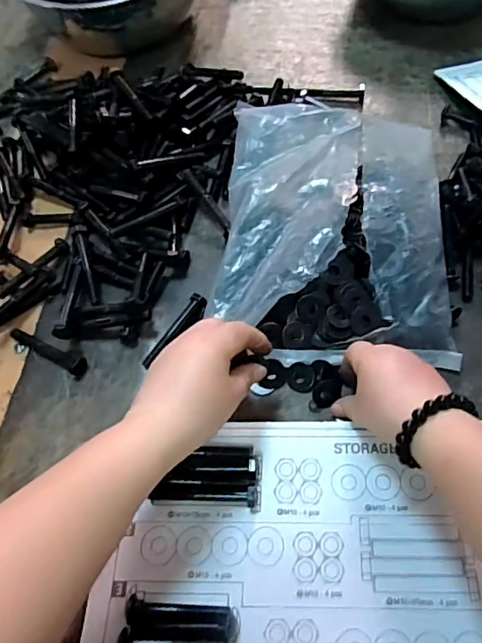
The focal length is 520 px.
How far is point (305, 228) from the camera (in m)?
0.439
